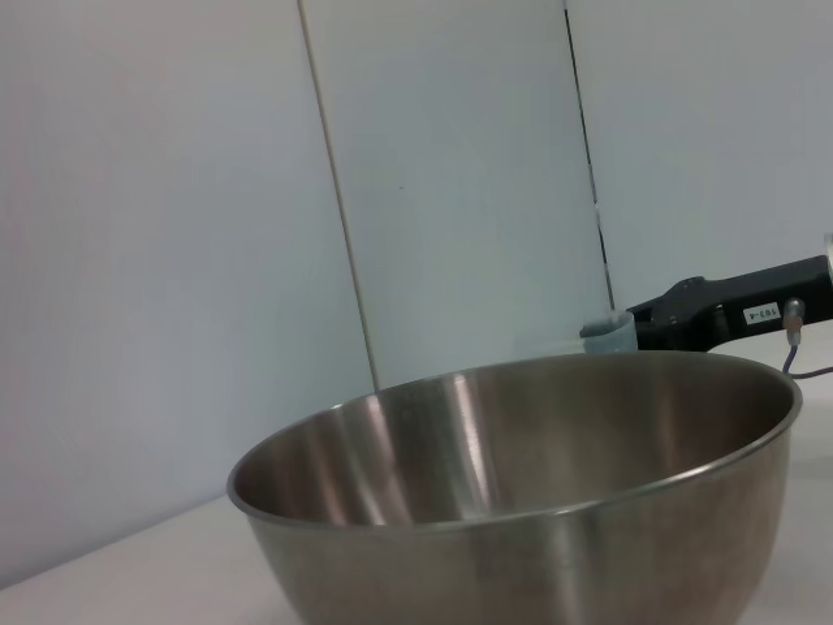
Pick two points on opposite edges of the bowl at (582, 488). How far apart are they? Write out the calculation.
Real size: about 17.6 cm
Opposite edges: (228, 488), (784, 488)
Size in pixels = 784 - 228 = 556 px
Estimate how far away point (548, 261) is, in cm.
83.5
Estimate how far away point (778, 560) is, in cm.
34.1
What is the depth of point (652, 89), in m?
0.813
